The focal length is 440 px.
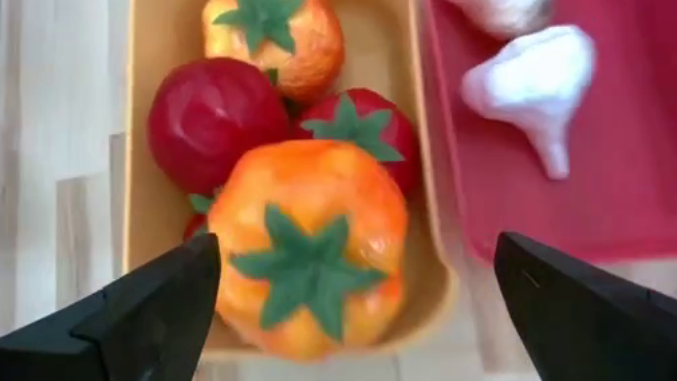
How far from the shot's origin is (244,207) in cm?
13.8

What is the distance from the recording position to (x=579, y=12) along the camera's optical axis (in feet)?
0.808

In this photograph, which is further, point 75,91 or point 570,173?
point 75,91

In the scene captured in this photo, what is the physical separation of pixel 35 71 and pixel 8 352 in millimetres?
342

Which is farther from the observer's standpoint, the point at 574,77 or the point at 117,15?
the point at 117,15

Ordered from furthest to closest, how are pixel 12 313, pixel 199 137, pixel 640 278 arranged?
pixel 12 313, pixel 640 278, pixel 199 137

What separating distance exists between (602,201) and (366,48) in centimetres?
15.3

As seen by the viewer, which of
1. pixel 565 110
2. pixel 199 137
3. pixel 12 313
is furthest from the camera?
pixel 12 313

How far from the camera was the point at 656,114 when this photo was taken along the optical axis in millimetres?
234

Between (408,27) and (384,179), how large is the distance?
4.02 inches

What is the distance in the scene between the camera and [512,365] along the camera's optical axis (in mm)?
229

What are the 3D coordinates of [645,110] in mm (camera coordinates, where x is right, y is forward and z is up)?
(161, 235, 42)

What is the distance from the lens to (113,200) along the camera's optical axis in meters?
0.280

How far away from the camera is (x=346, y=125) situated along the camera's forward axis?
198 mm

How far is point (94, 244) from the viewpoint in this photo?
0.912 feet

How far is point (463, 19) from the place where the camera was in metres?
0.256

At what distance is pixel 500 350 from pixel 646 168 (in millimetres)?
121

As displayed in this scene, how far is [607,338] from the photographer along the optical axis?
74 millimetres

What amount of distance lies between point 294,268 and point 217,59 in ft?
0.367

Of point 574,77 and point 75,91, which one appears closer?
point 574,77

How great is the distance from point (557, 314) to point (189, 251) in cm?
7.4

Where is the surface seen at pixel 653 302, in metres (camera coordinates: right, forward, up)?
(0.051, 0.073, -0.018)

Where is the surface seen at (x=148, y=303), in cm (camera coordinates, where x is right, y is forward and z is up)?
(-3.1, 6.9, -1.8)
